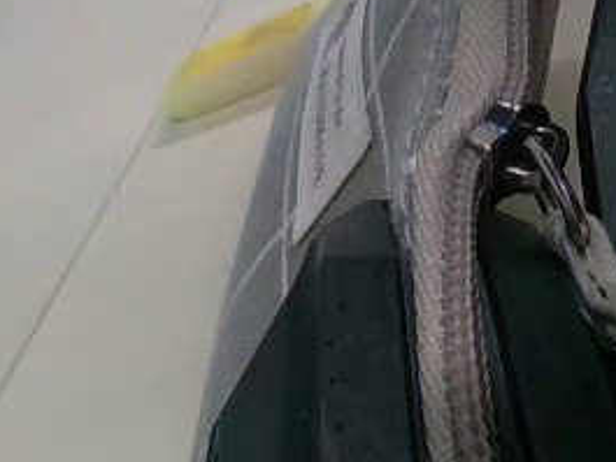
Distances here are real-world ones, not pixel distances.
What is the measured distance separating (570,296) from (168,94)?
29.0 cm

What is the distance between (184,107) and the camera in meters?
0.338

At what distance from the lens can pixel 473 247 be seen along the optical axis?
74 mm

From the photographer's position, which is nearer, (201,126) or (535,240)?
(535,240)

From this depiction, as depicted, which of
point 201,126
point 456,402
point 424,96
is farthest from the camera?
point 201,126

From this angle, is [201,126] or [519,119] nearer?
[519,119]

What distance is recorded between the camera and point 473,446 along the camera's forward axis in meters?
0.063

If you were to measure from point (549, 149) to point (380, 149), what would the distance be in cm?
3.0

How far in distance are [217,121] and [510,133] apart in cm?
24.8

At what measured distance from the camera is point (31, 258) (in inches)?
13.35

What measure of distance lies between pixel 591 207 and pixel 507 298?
0.053 feet

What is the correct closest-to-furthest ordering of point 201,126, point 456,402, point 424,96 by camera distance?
point 456,402
point 424,96
point 201,126

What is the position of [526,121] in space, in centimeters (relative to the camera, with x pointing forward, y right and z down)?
(8.4, 2.0, -1.0)

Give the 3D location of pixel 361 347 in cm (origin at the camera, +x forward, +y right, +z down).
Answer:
(6.7, 0.4, 0.8)

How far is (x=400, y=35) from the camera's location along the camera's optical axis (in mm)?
117

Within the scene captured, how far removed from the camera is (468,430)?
64 mm

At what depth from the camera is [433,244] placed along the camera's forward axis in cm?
7.4

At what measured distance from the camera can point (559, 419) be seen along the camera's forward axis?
0.206ft

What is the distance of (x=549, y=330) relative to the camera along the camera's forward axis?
0.068 metres

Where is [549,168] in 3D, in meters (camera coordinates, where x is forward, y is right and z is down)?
(0.081, 0.022, -0.006)

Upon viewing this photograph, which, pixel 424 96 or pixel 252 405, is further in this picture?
pixel 424 96

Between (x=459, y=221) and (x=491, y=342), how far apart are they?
12 mm
